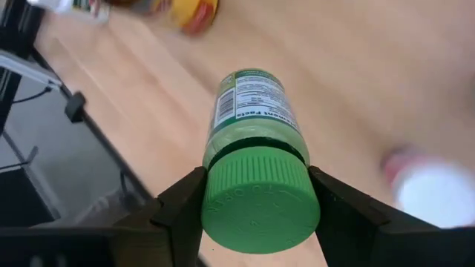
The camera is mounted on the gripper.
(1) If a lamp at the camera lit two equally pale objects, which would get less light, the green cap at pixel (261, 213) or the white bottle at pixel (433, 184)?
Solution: the white bottle
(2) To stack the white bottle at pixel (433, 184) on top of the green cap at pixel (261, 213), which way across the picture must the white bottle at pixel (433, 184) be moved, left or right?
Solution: left
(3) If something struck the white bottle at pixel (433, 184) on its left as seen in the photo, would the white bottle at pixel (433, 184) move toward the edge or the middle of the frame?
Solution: the edge
